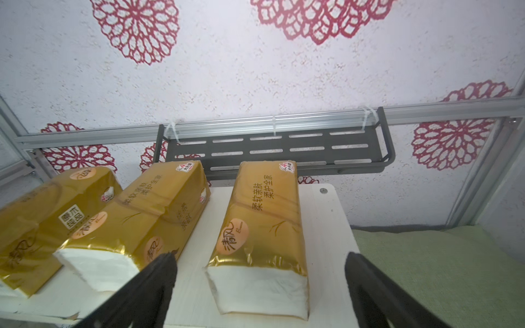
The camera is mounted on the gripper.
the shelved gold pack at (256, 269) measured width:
3 in
